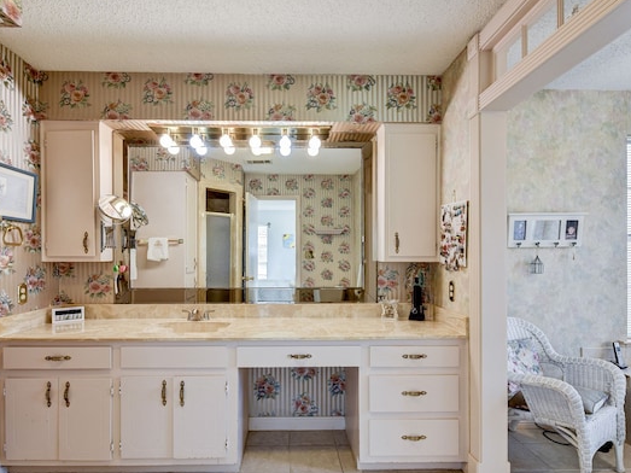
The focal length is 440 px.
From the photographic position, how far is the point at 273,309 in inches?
123

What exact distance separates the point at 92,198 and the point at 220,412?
1561 millimetres

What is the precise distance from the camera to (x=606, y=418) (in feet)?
8.03

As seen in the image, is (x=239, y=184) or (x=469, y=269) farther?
(x=239, y=184)

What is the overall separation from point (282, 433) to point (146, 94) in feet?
8.14

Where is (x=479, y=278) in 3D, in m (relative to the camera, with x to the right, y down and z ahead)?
(0.90, 0.23, 2.39)

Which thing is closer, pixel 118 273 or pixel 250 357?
pixel 250 357

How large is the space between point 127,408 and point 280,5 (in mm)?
2281

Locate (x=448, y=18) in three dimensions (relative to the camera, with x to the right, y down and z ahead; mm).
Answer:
(677, -1111, 2255)

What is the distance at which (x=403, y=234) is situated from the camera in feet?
9.51

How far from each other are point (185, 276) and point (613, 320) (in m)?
3.15

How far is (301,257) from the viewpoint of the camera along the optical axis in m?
3.17

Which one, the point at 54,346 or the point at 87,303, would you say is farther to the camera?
the point at 87,303

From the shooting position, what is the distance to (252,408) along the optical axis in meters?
3.17

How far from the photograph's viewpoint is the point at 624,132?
3252 mm

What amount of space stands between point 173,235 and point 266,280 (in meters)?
0.73

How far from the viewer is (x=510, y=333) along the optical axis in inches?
115

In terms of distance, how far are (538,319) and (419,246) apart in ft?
3.74

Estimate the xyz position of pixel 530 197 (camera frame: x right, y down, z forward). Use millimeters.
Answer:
(1576, -287, 3216)

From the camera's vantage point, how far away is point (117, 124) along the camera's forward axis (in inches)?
116

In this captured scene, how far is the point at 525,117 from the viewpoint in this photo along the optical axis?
323cm
